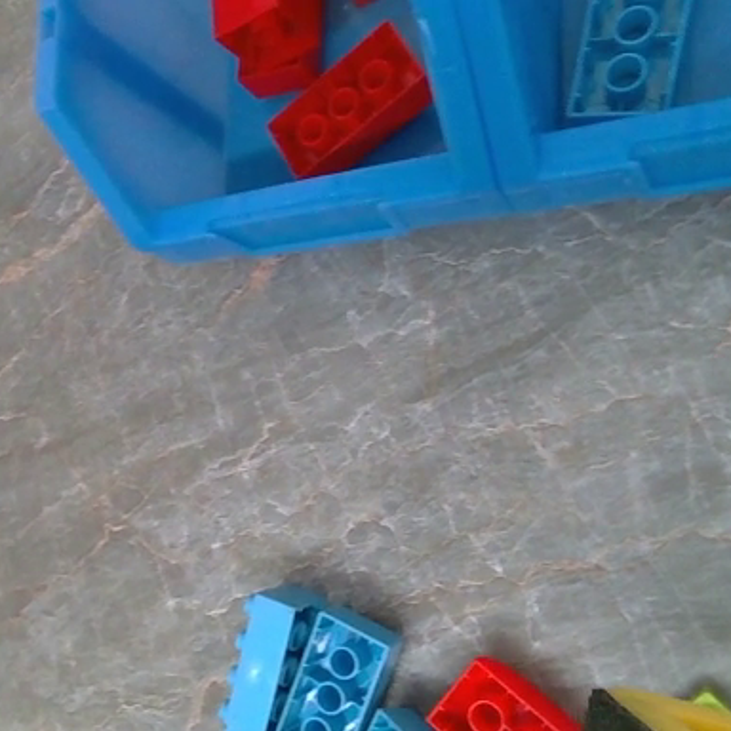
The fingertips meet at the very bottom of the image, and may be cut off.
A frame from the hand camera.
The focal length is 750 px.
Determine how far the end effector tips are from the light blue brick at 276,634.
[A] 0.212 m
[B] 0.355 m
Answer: A
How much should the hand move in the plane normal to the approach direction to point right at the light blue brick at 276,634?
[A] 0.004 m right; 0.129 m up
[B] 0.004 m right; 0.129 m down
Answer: B
